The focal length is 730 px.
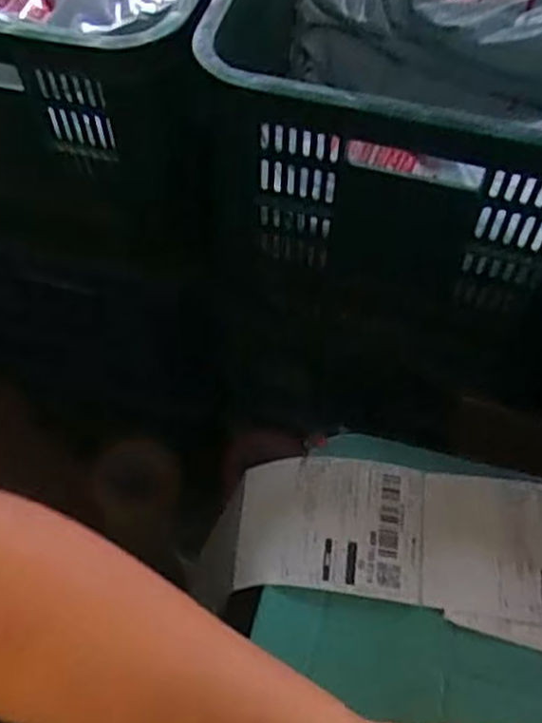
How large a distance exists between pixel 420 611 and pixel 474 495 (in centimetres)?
9.8

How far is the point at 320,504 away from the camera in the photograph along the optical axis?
53.4cm

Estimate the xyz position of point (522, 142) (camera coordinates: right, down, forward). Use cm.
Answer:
(17.1, -14.8, 51.5)

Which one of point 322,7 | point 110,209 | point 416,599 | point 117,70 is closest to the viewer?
point 416,599

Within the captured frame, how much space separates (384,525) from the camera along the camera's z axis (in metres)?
0.53

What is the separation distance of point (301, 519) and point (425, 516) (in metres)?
0.09

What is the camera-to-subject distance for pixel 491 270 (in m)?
0.62

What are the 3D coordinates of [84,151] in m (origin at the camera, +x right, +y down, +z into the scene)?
(-0.168, -0.188, 0.652)

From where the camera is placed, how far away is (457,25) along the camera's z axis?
76.2 centimetres

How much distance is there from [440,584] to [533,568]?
0.07 metres

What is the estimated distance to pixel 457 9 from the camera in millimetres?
783

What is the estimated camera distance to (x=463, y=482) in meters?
0.56

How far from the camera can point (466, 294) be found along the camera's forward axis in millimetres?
650

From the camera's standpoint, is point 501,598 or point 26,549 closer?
point 26,549

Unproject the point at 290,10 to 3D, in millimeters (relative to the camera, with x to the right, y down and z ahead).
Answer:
(20, -371, 792)

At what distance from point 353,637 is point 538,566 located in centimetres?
14.2

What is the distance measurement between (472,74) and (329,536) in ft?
1.77

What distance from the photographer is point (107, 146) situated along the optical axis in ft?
2.12

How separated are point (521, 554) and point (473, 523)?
1.52 inches

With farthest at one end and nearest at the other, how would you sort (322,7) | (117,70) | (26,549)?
(322,7) > (117,70) > (26,549)

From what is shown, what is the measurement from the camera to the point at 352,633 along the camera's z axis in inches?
19.87

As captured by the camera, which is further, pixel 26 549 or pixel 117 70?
pixel 117 70

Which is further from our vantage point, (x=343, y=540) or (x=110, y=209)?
(x=110, y=209)
